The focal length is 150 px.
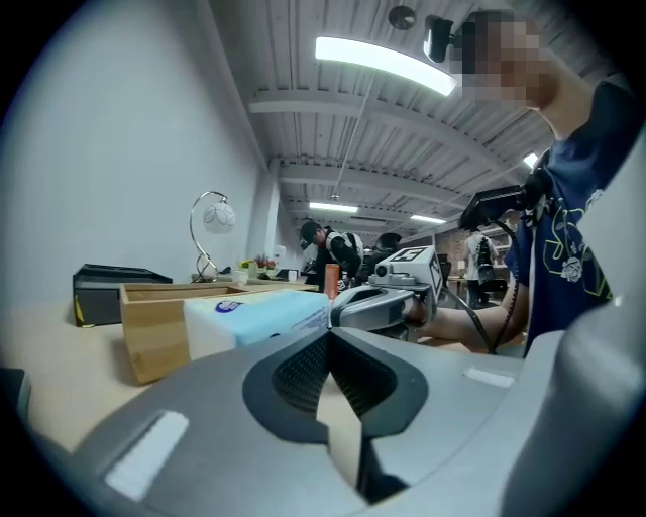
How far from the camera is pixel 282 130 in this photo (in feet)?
6.599

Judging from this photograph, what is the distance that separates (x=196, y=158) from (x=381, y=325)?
5.810 feet

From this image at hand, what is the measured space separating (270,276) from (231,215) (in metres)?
1.087

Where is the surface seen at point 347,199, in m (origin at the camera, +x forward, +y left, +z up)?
(4.050, -0.626, 1.578)

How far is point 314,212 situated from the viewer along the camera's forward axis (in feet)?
14.620

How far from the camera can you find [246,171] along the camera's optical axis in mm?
1983

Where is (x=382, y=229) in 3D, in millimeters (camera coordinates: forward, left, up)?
(4731, -1844, 863)

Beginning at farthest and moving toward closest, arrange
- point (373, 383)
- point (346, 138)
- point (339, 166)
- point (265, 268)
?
1. point (339, 166)
2. point (346, 138)
3. point (265, 268)
4. point (373, 383)

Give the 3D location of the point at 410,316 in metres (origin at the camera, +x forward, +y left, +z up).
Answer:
(0.177, -0.111, -0.079)

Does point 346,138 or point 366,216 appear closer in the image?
point 346,138

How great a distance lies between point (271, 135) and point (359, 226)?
348.0 cm

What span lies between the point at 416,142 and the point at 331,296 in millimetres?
2916

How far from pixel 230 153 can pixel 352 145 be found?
1.960 metres

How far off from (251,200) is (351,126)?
198.9 cm

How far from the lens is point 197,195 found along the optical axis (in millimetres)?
1124

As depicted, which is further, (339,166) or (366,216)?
(366,216)

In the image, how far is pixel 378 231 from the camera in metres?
4.722

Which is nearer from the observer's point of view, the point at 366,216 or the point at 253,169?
the point at 253,169

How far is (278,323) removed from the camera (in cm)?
9.5

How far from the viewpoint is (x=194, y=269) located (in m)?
1.166

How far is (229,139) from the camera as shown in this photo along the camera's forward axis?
1.384 metres

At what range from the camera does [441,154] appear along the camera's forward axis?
6.828 feet

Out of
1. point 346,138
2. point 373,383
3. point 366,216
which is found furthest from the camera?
point 366,216
